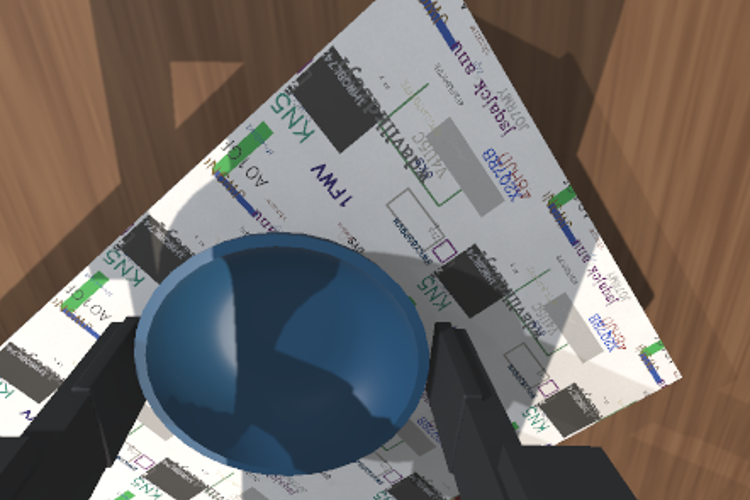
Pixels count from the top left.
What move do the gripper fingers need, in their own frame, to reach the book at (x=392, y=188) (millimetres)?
Head 29 mm to the right, 46 mm up and 14 mm forward.
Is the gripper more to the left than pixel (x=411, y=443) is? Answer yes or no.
yes
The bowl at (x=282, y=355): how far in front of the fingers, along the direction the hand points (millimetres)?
Around 10 mm to go.
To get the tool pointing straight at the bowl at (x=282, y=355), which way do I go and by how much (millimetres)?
Roughly 3 mm to the left and 7 mm down.
